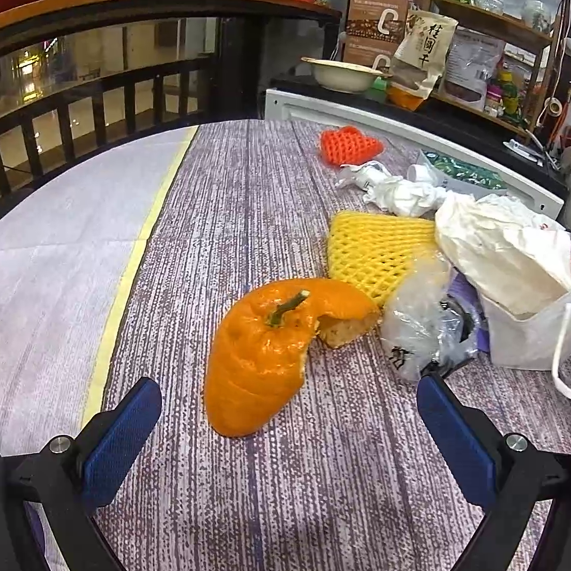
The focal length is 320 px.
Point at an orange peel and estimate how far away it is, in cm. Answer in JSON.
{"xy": [260, 354], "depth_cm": 12.8}
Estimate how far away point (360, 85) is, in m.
0.635
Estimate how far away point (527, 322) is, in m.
0.134
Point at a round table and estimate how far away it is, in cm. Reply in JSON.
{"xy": [289, 520], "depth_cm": 12.1}
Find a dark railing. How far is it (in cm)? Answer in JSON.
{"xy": [56, 110], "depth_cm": 74.5}
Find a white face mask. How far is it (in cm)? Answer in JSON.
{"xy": [542, 339], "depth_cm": 13.1}
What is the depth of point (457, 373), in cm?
18.6
